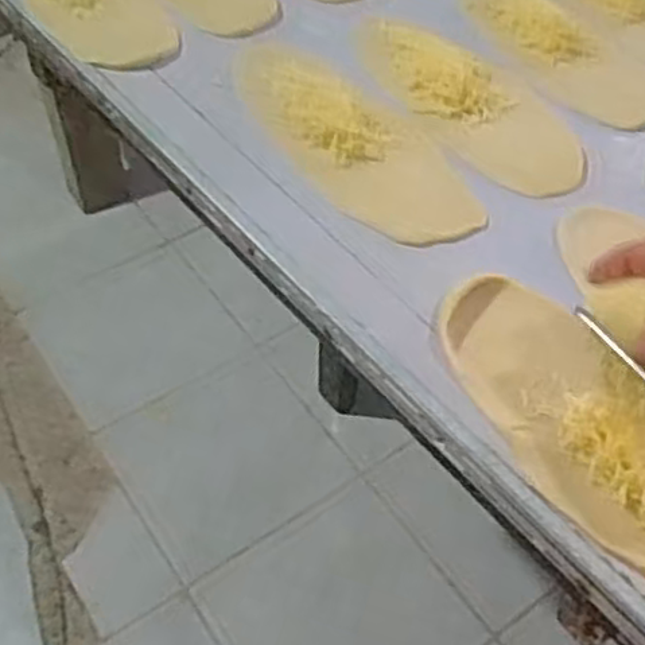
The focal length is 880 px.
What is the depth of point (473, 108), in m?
0.61
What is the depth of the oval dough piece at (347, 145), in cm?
58.6
